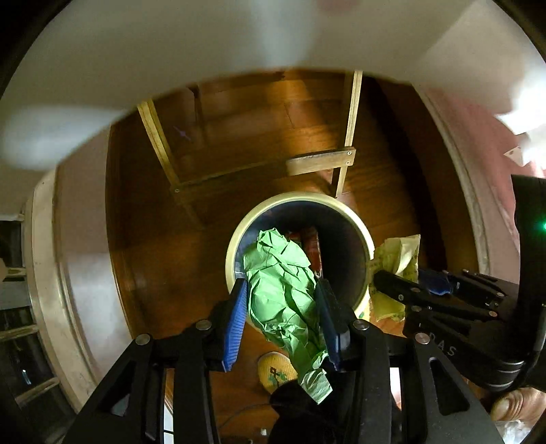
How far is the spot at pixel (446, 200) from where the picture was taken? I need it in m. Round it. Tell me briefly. From the lens, the spot at pixel (446, 200) is about 0.44m away.
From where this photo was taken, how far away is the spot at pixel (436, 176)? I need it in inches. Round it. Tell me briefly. The camera is separated from the spot at pixel (436, 176) by 18in.
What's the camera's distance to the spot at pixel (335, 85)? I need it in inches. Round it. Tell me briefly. The camera sees the spot at pixel (335, 85) at a depth of 26in.
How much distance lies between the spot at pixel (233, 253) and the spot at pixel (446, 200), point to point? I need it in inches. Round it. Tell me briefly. The distance separating the spot at pixel (233, 253) and the spot at pixel (446, 200) is roughly 22in.
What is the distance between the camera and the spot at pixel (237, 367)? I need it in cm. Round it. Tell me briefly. Along the camera's viewing axis, the spot at pixel (237, 367) is 51cm out.
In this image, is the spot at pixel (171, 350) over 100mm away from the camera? nope
